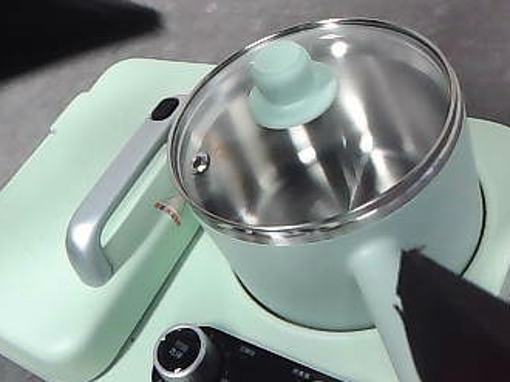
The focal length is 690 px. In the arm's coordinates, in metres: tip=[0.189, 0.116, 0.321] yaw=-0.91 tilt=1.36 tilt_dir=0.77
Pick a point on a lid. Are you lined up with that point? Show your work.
Lid: pixel (317, 130)
Where the gripper would land if lowered vertically: below the image
Offset right in the image ≈ 0.022 m
Offset up in the image ≈ 0.204 m
Image right, in the arm's axes = (cos(yaw), sin(yaw)) = (cos(-0.91), sin(-0.91)) = (0.614, -0.790)
Image up, in the arm's axes = (-sin(yaw), cos(yaw)) = (0.790, 0.614)
Move = offset right × image right + offset up × image up = 0.022 × (0.614, -0.790) + 0.204 × (0.790, 0.614) = (0.175, 0.108) m
Goal = tip + move = (0.189, 0.116) + (0.175, 0.108) = (0.364, 0.224) m
Length of the move = √(0.175² + 0.108²) = 0.206 m
Lined up (within 0.02 m)? 0.206 ≥ 0.02, so no
